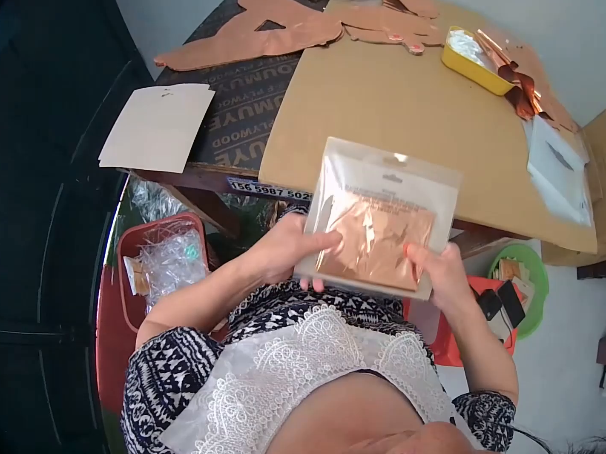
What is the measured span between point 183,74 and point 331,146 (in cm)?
38.7

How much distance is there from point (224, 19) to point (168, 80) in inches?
9.64

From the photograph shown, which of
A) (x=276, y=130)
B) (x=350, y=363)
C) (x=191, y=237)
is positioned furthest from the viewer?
(x=191, y=237)

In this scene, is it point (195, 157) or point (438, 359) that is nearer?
point (195, 157)

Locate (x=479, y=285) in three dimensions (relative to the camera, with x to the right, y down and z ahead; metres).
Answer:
(0.526, 0.183, 0.647)

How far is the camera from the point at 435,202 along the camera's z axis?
0.319 m

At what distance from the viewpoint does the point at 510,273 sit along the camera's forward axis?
1.023 meters

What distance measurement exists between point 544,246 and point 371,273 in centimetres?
163.9

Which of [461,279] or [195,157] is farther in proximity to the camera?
[195,157]

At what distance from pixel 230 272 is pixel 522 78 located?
70.2cm

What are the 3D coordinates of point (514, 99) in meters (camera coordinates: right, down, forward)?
(0.477, -0.298, 0.401)

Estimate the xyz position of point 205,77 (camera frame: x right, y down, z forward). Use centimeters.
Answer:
(-20.6, -29.4, 43.9)

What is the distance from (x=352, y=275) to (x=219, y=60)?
493 millimetres

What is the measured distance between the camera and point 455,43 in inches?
14.93

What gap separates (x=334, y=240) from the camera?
31.9 centimetres

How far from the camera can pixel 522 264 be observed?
1033 millimetres

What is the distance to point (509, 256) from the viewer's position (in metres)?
1.074

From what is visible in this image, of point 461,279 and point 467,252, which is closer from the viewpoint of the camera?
point 461,279

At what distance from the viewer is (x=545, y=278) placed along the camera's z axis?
37.22 inches

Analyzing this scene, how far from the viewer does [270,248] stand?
0.310 metres

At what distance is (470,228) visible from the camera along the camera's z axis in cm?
65.6

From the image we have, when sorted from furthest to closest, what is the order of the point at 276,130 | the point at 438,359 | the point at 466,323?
the point at 438,359
the point at 276,130
the point at 466,323

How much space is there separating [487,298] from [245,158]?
0.741 meters
